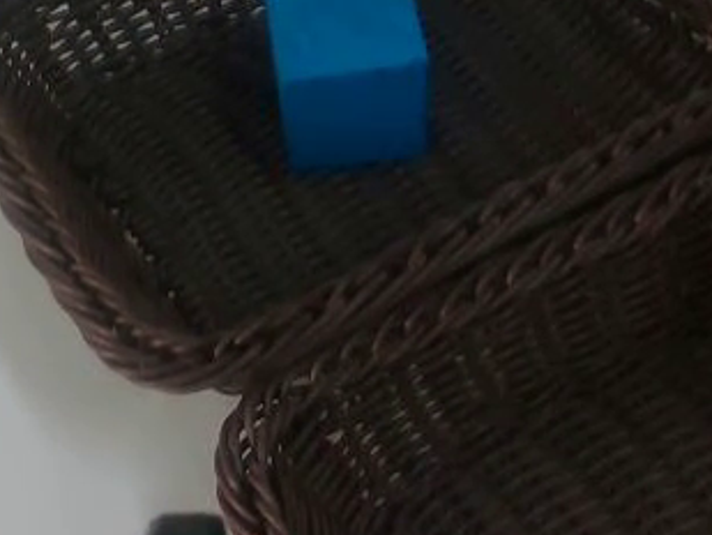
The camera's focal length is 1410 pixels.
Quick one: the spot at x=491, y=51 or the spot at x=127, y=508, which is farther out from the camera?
spot at x=491, y=51
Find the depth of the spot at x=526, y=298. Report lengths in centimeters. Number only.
43
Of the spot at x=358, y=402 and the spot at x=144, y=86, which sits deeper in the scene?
spot at x=144, y=86
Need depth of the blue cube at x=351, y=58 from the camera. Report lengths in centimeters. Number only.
46
